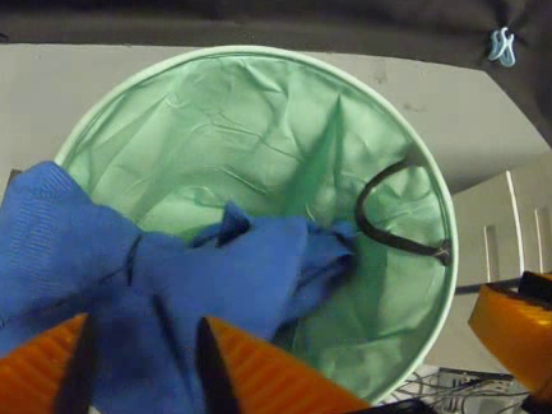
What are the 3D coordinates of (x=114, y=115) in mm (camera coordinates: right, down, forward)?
(-134, -87, 313)

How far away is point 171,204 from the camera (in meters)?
0.678

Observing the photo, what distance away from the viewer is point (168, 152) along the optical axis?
1.524ft

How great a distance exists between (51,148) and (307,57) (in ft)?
1.874

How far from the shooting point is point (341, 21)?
88.4 centimetres

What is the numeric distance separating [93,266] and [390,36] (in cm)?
99.8

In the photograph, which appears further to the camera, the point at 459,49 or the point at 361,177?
the point at 459,49

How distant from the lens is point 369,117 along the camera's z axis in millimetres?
416

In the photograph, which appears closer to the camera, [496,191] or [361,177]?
[361,177]

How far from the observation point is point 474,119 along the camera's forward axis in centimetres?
108.2

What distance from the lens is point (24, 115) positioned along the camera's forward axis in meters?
0.697

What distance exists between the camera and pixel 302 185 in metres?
0.564

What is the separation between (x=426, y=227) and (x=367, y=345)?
14.3cm

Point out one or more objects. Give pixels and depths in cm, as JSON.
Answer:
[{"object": "round mint-green fabric hamper", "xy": [255, 130], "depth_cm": 50.1}]

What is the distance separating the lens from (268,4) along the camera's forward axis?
0.784m

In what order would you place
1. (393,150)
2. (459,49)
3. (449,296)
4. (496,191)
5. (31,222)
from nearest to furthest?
(31,222), (449,296), (393,150), (496,191), (459,49)

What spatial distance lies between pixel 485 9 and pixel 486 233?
0.701 metres

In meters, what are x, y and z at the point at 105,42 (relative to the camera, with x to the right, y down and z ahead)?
(-0.375, -0.427, 0.798)
